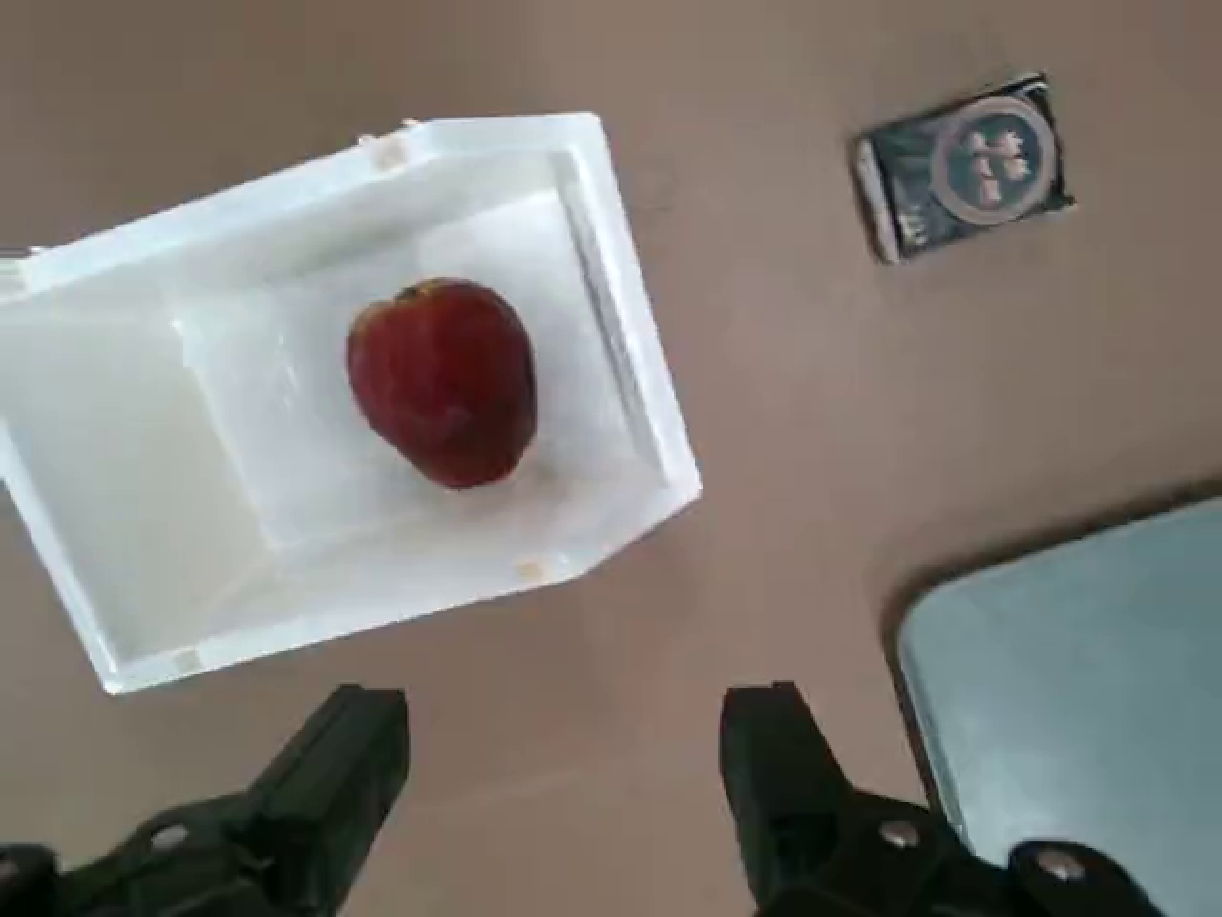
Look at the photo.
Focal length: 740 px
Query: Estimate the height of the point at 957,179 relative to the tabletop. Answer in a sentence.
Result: Its height is 2.3 cm.
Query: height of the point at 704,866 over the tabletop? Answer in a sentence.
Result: Its height is 0.0 cm.
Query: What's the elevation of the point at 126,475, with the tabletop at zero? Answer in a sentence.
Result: It's 6.6 cm up.
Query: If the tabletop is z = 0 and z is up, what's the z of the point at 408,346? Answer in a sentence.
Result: It's 7.4 cm up.
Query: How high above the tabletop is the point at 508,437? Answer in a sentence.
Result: It's 5.3 cm up.
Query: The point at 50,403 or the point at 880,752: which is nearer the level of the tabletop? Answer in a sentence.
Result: The point at 880,752 is lower.
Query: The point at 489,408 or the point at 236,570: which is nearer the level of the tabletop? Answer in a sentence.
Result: The point at 236,570 is lower.
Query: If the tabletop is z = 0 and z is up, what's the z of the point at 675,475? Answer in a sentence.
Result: It's 5.9 cm up.
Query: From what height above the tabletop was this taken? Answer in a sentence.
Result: It's 34.8 cm up.
